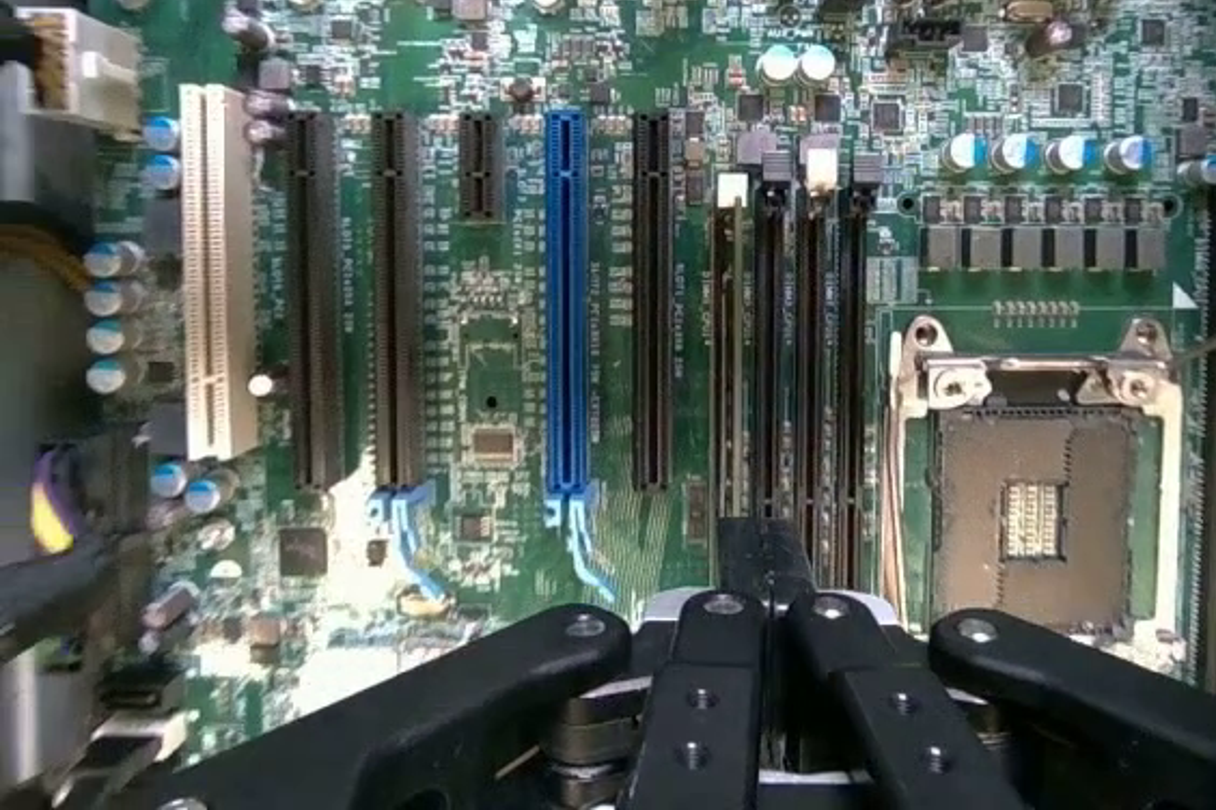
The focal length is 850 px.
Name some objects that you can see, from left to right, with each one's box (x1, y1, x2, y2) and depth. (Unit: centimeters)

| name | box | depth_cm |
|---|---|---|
| white plastic connector | [17, 9, 142, 140] | 18.1 |
| white plastic connector | [181, 86, 259, 461] | 18.9 |
| white plastic connector | [716, 172, 750, 209] | 19.6 |
| white plastic connector | [804, 146, 839, 196] | 19.0 |

